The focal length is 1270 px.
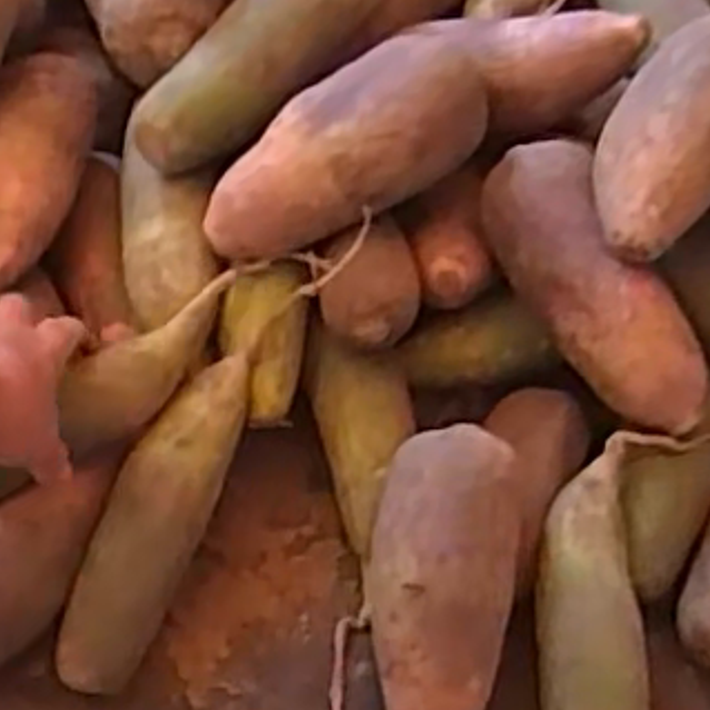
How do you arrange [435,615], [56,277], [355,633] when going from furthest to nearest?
[56,277], [355,633], [435,615]

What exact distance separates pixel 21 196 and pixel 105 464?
15.1 cm

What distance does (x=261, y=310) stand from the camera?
2.233 feet

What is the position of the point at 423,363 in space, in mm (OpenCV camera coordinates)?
(39, 6, 739)

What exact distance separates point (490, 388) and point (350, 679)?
0.630 feet

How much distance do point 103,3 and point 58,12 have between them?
92 millimetres

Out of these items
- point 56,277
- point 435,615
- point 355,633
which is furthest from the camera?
point 56,277

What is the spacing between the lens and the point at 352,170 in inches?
25.70

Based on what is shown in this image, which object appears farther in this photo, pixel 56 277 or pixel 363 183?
pixel 56 277

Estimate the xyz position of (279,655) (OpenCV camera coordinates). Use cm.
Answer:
(-3.9, 15.9, 65.9)

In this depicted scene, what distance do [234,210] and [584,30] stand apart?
20.4 cm

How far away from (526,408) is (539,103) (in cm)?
16.3

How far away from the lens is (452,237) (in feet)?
2.301

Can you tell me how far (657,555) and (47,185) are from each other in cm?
38.0

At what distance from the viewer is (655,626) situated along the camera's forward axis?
0.686 m

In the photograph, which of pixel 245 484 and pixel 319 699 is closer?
pixel 319 699

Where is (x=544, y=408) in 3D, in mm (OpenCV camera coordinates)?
(101, 30, 701)

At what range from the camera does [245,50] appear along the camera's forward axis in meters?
0.684

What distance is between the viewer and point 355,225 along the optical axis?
0.673 meters

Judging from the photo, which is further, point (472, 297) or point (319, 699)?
point (472, 297)

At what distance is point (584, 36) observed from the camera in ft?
2.284

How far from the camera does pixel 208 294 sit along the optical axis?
26.39 inches

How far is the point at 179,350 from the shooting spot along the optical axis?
0.661 meters
